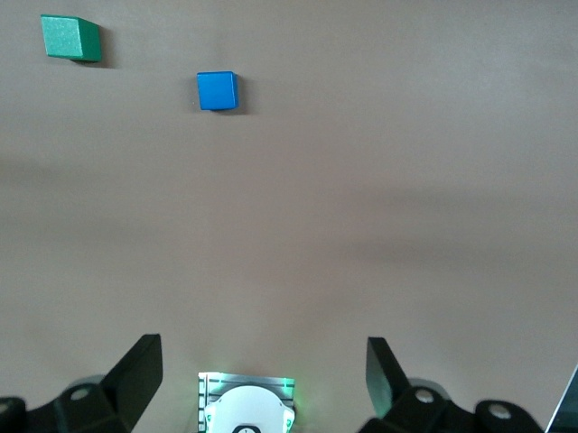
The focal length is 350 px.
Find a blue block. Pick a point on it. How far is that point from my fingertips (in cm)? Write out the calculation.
Where the fingertips would meet: at (268, 345), depth ≈ 16.4 cm
Blue block: at (218, 86), depth ≈ 48.2 cm
Forward = object depth − fingertip depth = 48.2 − 16.4 = 31.8 cm
Right of the fingertips ≈ -9.0 cm
Down from the fingertips ≈ -24.2 cm
Distance = √(forward² + right² + down²) = √(31.8² + (-9.0)² + (-24.2)²) = 41.0 cm
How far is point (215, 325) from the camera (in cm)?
67.0
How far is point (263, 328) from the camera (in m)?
0.674
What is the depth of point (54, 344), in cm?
68.0
